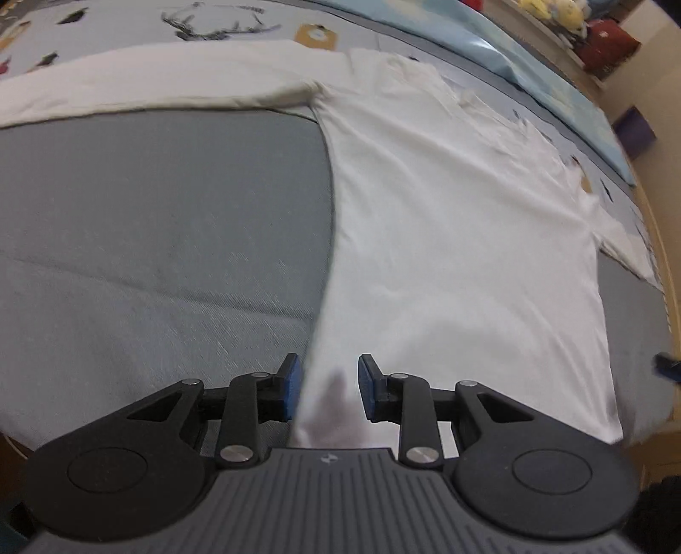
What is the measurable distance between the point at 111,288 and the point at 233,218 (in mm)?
101

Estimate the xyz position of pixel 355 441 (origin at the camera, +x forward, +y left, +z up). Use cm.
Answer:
(19.1, -1.5, -10.2)

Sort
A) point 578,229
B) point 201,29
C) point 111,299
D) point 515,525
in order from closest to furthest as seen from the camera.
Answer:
point 515,525 < point 111,299 < point 201,29 < point 578,229

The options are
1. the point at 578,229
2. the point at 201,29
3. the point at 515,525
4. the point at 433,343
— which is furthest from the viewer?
the point at 578,229

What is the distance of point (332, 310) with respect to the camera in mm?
221

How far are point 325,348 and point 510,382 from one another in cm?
17.7

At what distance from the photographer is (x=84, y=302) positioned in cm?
16.4

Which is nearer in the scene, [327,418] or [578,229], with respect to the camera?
[327,418]

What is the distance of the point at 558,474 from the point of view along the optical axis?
0.04 m

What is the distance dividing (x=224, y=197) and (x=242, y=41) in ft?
0.82

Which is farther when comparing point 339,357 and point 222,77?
point 222,77

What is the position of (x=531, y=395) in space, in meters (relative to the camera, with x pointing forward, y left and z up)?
(0.252, -0.193, -0.106)

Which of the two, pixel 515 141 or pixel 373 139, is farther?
pixel 515 141

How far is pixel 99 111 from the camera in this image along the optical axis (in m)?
0.21

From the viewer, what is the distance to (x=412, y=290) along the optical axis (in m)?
0.25

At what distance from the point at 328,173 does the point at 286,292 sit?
116mm

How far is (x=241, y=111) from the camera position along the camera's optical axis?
0.26 m

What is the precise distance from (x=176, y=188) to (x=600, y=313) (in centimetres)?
55.0

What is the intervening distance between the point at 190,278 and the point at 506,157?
44.0cm

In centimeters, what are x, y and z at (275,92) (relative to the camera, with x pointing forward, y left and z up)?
(27.7, 5.8, 19.5)

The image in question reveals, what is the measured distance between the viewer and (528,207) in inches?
14.13

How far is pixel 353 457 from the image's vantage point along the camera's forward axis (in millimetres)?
60

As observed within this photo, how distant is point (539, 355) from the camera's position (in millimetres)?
271
